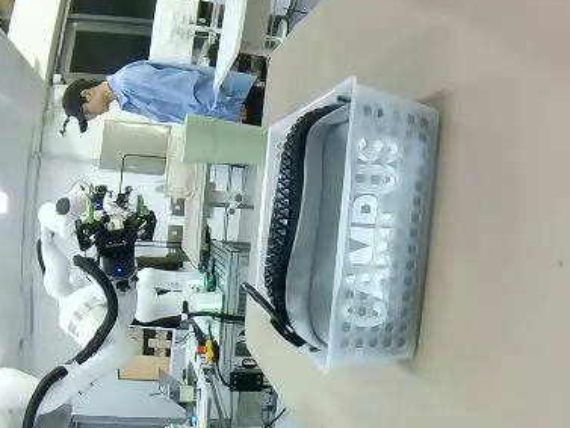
Prompt: Depth to the basket at column 399, row 210, please.
Options: 0.69 meters | 0.40 meters
Response: 0.40 meters

Prompt: Depth to the pouch at column 316, row 233, please.
Options: 0.61 meters | 0.42 meters | 0.28 meters
Response: 0.42 meters

Prompt: Depth to the spot at pixel column 431, row 147, please.
Options: 0.26 meters | 0.41 meters | 0.17 meters
Response: 0.41 meters

Prompt: Depth to the spot at pixel column 384, row 389, please.
Options: 0.49 meters | 1.01 meters | 2.10 meters | 4.35 meters
Response: 0.49 meters

Prompt: Depth to the spot at pixel column 53, row 177, please.
Options: 10.47 meters | 21.84 meters | 5.02 meters | 2.40 meters
Response: 5.02 meters

Prompt: Depth to the spot at pixel column 247, row 377, please.
Options: 4.46 meters | 6.50 meters | 2.10 meters | 3.06 meters
Response: 2.10 meters

Prompt: Tell me the distance between the basket at column 399, row 210 and the spot at pixel column 421, row 424.
Options: 0.10 meters | 0.18 meters
Response: 0.18 meters

Prompt: Please tell me the depth of the spot at pixel column 47, row 345 as seen from the camera.
Options: 2.62 meters | 1.37 meters | 5.01 meters | 9.56 meters
Response: 5.01 meters

